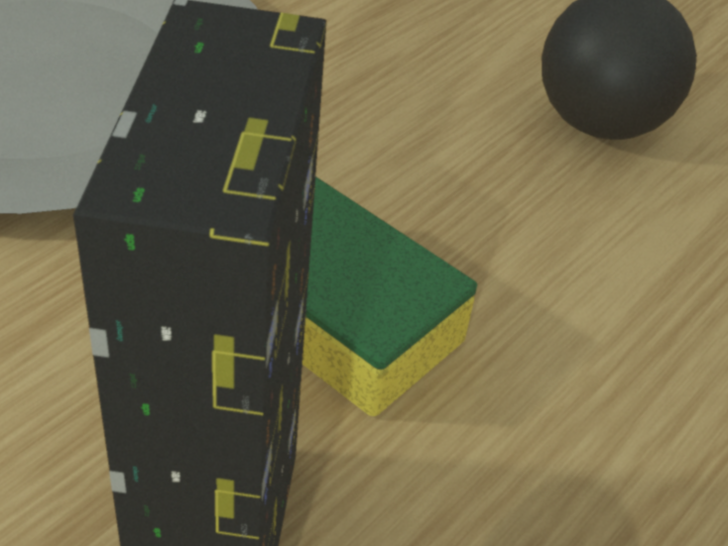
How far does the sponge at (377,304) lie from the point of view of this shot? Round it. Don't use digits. Forty centimetres.
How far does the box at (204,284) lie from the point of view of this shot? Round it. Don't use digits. Twenty-one centimetres.
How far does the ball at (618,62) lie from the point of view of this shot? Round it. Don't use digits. Forty-nine centimetres.
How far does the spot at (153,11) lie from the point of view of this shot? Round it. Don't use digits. Fifty-eight centimetres.
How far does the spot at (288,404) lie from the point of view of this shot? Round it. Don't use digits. Thirty-one centimetres.
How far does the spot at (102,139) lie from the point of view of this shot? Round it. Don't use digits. Fifty centimetres.
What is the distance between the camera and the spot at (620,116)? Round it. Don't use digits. Fifty centimetres.
